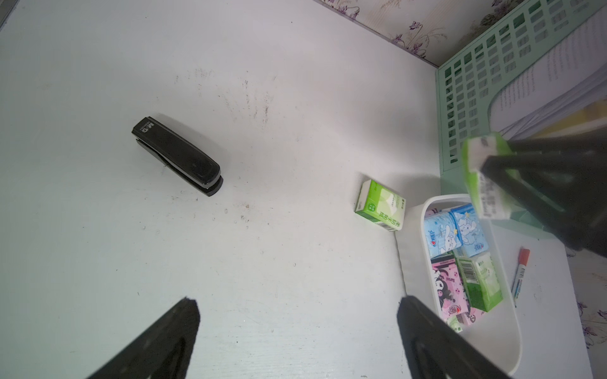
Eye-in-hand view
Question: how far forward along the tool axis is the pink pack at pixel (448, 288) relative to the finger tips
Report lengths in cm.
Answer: 14.5 centimetres

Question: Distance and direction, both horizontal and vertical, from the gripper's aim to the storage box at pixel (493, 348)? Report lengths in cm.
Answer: right 31.3 centimetres, then down 28.6 centimetres

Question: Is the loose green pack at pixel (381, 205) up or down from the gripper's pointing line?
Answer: down

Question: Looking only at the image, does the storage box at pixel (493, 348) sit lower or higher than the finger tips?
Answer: lower

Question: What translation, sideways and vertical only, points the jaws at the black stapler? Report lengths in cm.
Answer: left 13.3 centimetres, then up 0.9 centimetres

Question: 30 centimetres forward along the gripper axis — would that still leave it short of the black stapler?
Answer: no

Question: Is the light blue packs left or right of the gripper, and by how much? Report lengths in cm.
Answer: right 24.2 centimetres

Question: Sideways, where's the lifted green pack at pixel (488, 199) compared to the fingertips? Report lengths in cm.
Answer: right 17.5 centimetres

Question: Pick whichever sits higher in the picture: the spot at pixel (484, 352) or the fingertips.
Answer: the fingertips

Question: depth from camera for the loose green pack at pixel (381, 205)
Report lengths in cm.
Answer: 33.0 centimetres

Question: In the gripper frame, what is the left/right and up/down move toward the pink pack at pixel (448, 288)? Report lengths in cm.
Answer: right 21.0 centimetres, then down 16.8 centimetres

